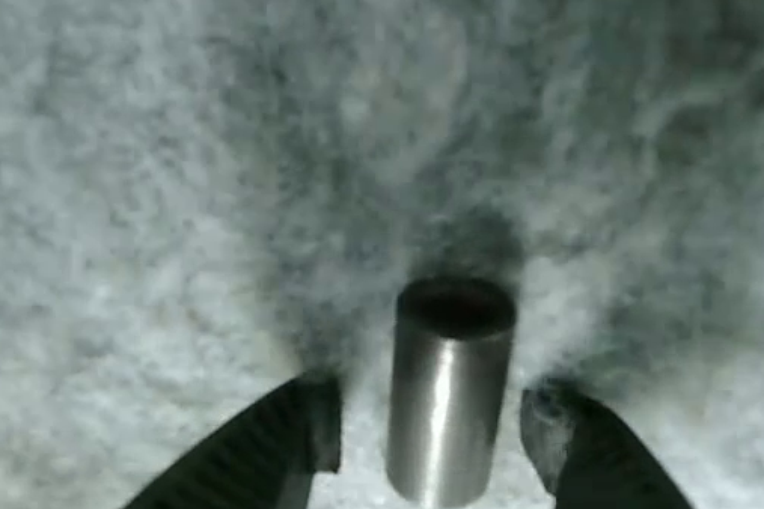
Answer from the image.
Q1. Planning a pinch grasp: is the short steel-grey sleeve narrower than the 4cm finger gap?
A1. yes

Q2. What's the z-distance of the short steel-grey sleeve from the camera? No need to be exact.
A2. 11cm

